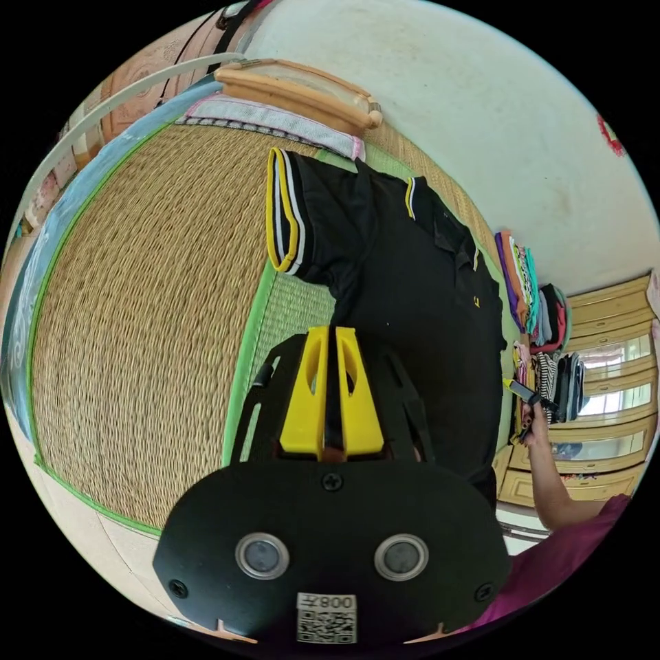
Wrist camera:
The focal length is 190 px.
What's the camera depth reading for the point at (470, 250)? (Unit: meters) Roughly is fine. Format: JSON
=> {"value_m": 0.50}
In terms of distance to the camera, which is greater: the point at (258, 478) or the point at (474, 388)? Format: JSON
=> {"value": "point at (474, 388)"}
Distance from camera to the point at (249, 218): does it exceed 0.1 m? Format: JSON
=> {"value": true}
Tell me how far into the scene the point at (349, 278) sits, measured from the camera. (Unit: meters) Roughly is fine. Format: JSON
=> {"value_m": 0.26}
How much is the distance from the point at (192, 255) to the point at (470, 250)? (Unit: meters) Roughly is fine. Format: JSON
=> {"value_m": 0.72}
